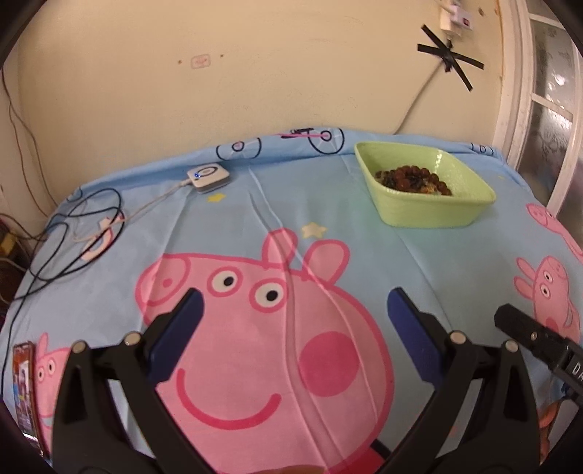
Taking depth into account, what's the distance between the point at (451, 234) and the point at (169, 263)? 327 millimeters or so.
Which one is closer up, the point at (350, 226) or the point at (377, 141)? The point at (350, 226) sits closer.
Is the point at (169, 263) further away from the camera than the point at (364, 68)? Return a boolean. false
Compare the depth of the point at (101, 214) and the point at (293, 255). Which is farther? The point at (101, 214) is further.
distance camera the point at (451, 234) I'd estimate 225 millimeters.
